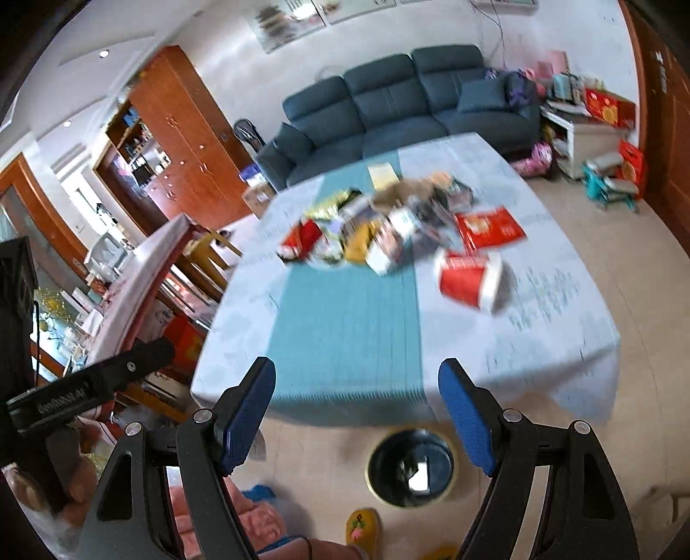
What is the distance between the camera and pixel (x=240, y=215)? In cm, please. 310.2
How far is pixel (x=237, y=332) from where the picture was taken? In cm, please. 48.1
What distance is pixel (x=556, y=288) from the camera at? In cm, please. 30.0
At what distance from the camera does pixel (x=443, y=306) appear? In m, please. 0.361
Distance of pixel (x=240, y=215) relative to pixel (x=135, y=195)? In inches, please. 83.2
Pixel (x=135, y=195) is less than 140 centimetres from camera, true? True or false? false
